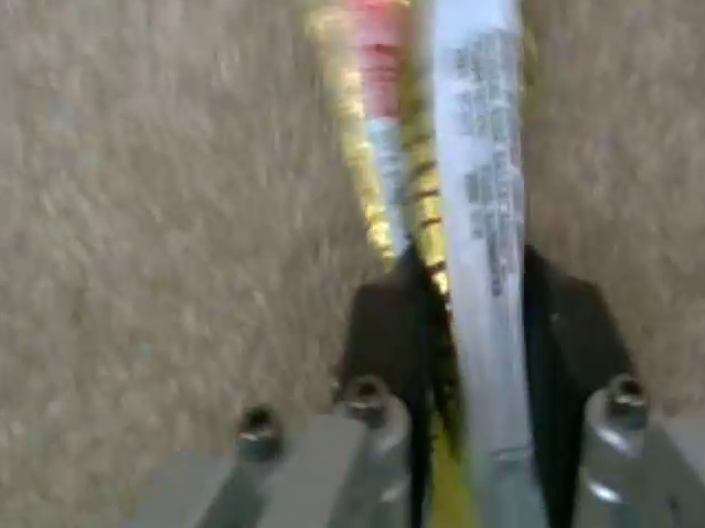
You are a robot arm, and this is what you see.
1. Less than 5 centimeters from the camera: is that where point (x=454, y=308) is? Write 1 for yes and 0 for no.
0
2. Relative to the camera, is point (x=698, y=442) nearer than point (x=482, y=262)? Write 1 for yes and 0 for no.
1
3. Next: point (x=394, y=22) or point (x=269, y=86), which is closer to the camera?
Point (x=394, y=22)
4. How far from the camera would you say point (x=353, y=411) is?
~8.5 centimeters
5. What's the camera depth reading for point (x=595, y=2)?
~13.5 centimeters
